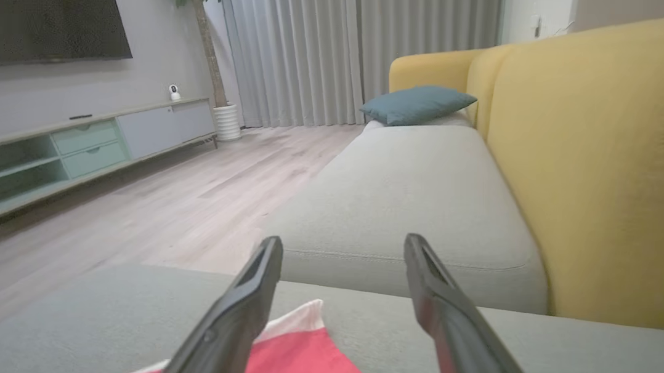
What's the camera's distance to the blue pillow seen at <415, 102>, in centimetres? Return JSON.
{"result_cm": 158.0}
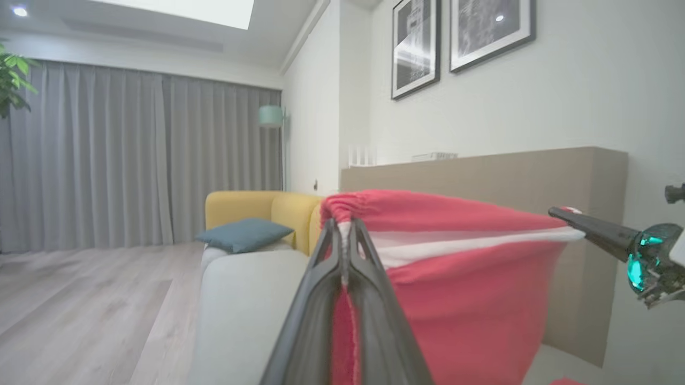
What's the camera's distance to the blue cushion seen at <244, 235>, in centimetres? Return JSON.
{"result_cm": 165.9}
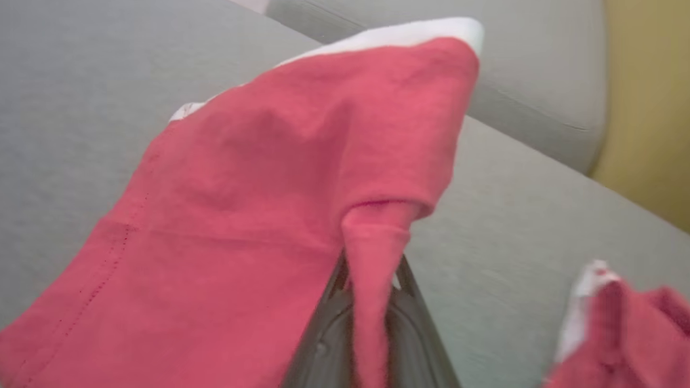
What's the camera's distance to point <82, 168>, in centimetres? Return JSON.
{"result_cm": 20.9}
